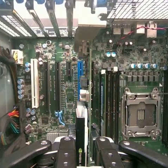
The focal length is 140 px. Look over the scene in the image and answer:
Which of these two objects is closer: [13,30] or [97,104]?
[13,30]

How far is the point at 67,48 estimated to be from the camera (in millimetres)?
248

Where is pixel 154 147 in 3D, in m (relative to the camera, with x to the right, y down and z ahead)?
(0.138, 0.124, 0.275)

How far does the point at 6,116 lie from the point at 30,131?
0.071 meters

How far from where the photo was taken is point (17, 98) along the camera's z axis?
0.802ft

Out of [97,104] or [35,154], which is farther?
[97,104]

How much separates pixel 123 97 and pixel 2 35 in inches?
9.04

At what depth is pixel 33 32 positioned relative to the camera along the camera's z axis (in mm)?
216

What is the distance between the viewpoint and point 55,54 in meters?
0.249

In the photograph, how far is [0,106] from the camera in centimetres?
19.9

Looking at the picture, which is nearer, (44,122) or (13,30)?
(13,30)

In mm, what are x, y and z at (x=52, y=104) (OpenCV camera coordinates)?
(-57, 38, 252)

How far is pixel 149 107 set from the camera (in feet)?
0.875

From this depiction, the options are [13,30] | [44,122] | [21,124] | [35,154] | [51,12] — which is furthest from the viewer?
[44,122]

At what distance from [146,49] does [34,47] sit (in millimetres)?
206

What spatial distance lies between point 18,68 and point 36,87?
5.0 cm

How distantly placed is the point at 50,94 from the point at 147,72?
0.611 feet

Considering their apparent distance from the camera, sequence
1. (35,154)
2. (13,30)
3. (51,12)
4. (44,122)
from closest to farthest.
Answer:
1. (35,154)
2. (51,12)
3. (13,30)
4. (44,122)

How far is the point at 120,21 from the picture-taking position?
0.224 metres

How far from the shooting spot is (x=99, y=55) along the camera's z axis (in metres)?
0.256

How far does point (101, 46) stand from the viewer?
0.255m

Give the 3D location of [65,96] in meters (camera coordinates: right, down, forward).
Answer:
(-0.035, 0.023, 0.254)

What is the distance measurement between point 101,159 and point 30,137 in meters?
0.213
